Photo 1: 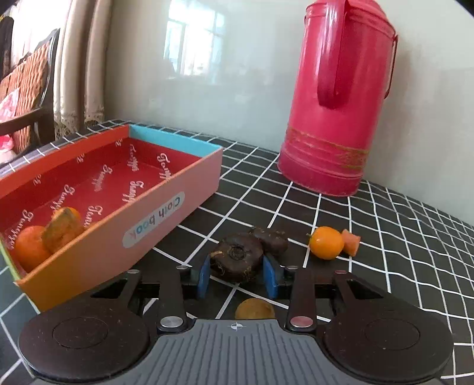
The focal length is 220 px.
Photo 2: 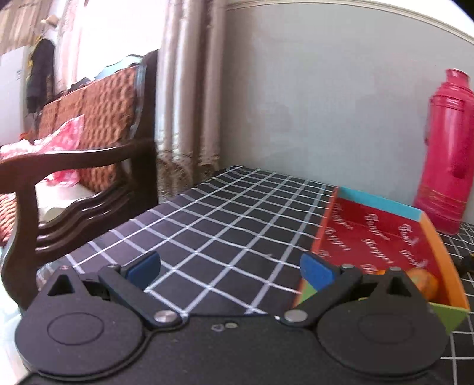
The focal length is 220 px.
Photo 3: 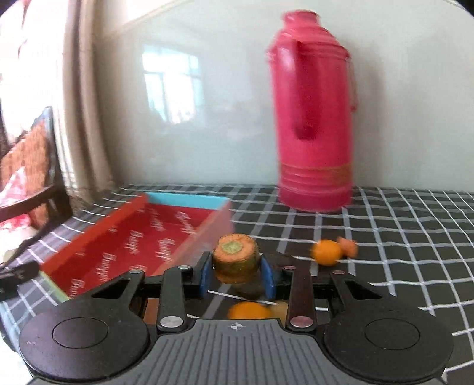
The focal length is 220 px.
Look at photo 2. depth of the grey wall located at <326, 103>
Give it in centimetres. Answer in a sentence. I'd estimate 49.7 centimetres.
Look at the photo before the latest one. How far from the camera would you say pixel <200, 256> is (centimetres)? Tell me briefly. Maybe 24.8 centimetres.
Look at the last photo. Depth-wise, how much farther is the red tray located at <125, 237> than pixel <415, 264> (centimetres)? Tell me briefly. Looks like 12.6 centimetres.
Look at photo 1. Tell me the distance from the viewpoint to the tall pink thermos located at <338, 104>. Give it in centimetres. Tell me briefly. Somewhere near 24.4 centimetres.
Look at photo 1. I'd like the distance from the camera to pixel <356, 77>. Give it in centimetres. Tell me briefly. 21.8 centimetres.
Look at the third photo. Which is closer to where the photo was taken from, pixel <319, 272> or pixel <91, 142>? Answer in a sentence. Pixel <319, 272> is nearer the lens.
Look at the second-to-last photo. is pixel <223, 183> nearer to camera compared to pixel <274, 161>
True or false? true
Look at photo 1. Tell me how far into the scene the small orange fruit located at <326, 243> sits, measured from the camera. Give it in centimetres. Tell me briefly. Looks like 18.3 centimetres.
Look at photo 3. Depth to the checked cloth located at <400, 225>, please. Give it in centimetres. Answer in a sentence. It's 28.1 centimetres away.
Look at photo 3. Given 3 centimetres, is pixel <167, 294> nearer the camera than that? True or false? false
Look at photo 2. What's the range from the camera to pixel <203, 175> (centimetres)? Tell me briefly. Roughly 63.2 centimetres.
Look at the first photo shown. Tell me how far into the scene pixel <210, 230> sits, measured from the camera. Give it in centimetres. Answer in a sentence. That's 21.4 centimetres.
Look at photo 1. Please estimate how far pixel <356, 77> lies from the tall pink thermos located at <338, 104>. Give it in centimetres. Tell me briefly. 4.7 centimetres
